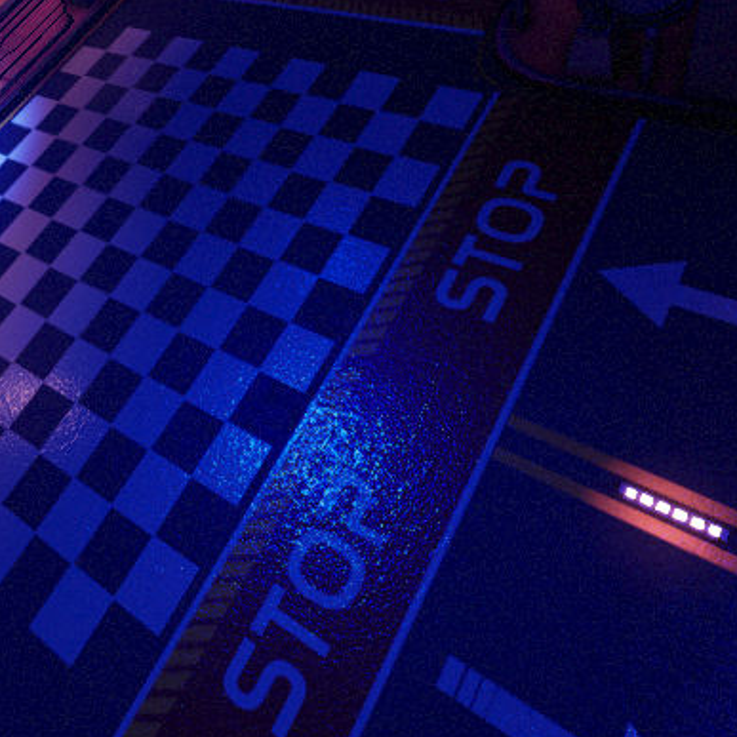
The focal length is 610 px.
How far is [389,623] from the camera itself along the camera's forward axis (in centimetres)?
781

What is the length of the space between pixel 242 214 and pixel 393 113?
136 inches

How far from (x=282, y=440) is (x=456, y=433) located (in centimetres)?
253

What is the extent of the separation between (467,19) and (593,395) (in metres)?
8.26

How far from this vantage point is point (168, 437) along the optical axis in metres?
9.67

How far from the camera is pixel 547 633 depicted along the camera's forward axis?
730 centimetres

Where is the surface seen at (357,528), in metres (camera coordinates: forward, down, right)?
(8.34, 2.04, -0.14)

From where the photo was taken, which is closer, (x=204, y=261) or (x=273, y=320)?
(x=273, y=320)

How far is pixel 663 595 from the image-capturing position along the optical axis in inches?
280

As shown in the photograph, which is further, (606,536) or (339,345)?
(339,345)

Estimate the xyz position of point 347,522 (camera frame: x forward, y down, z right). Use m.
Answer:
(8.40, 1.98, -0.27)

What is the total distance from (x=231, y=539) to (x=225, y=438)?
1452 millimetres

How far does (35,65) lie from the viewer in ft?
48.7

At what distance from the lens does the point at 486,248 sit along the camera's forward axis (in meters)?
9.41

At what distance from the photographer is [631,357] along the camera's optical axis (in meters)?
8.17

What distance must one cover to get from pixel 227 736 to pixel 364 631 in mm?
1975

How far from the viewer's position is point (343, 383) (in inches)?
362

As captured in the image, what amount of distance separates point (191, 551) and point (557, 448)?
16.9 ft

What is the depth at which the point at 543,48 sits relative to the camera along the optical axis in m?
10.5

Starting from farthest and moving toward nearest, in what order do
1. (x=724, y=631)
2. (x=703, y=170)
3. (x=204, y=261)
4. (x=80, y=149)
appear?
(x=80, y=149), (x=204, y=261), (x=703, y=170), (x=724, y=631)

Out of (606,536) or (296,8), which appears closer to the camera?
(606,536)

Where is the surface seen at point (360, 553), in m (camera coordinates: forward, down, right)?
(8.21, 2.31, -0.09)

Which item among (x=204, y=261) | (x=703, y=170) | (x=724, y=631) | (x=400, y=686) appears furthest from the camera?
(x=204, y=261)
